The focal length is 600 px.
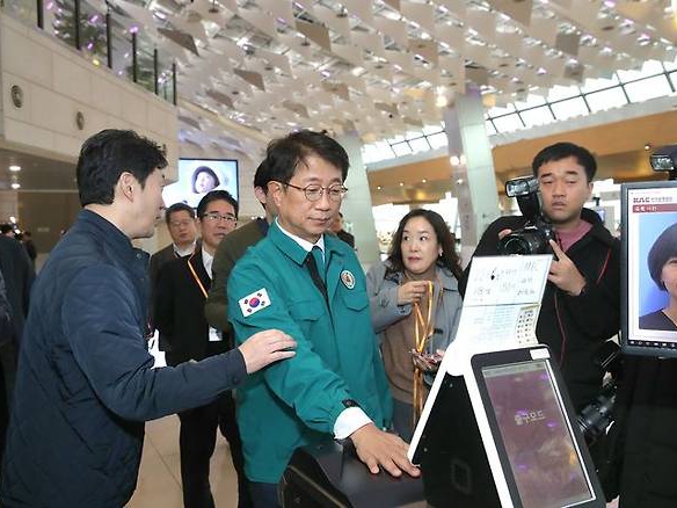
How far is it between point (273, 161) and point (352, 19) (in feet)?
46.7

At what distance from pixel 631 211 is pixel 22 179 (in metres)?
11.9

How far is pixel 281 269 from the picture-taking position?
1.49 metres

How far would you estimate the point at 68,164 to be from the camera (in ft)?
29.5

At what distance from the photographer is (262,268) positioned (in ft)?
4.80

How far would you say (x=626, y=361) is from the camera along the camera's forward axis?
165 centimetres

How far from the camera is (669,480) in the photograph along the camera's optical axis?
57.4 inches

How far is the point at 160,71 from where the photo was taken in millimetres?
12519

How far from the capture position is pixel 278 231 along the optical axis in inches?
62.0

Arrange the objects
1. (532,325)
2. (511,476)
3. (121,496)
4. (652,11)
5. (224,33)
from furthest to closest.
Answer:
(224,33)
(652,11)
(121,496)
(532,325)
(511,476)

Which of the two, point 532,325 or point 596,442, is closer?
point 532,325

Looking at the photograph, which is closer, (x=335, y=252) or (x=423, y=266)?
(x=335, y=252)

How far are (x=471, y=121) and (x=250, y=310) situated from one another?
1726 centimetres

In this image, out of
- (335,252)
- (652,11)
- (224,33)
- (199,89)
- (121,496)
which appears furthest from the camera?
(199,89)

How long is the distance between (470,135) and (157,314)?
15554 millimetres

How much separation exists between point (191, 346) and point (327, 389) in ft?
6.45

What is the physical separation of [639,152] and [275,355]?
21.7 meters

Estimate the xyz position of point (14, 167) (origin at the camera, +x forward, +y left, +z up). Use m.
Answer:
(9.43, 5.21, 1.39)

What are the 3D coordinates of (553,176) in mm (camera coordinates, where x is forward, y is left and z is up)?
(2087, -744, 267)

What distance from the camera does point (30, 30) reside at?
725cm

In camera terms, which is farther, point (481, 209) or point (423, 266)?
point (481, 209)

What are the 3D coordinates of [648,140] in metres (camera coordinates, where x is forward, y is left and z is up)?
(19.06, -9.75, 3.56)

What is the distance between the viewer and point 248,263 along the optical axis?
150cm
